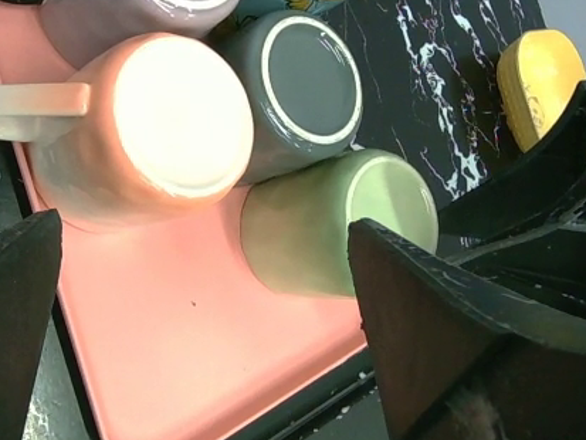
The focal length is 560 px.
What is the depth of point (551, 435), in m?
0.063
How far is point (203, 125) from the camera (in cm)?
24.4
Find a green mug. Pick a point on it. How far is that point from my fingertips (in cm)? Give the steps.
Where the fingertips would meet: pixel (207, 229), depth: about 14.9 cm
Green mug: pixel (334, 230), depth: about 28.9 cm
Forward = object depth - fingertip depth = 28.9 - 14.9 = 14.0 cm
Right of the fingertips: about 6.4 cm
Down from the fingertips: about 1.9 cm
Total distance = sqrt(forward^2 + right^2 + down^2) = sqrt(14.0^2 + 6.4^2 + 1.9^2) = 15.5 cm
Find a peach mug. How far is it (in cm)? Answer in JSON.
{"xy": [178, 117], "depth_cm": 23.7}
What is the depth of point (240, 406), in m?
0.327
